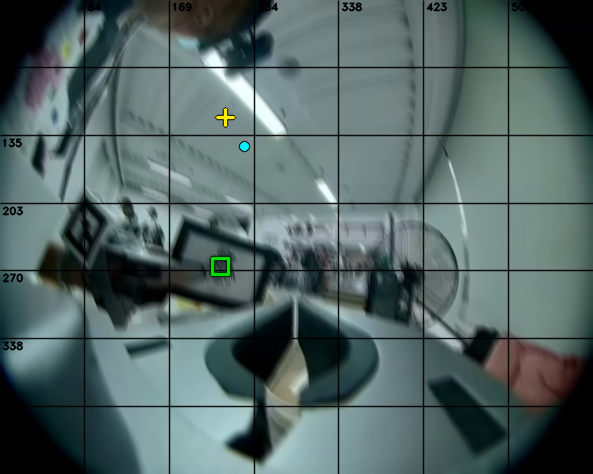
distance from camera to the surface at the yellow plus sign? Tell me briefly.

About 1.57 m.

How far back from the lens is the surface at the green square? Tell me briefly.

Roughly 0.19 m from the viewpoint.

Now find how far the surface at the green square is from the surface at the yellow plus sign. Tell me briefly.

About 2.40 m.

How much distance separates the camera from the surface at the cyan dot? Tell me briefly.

Depth: 2.25 m.

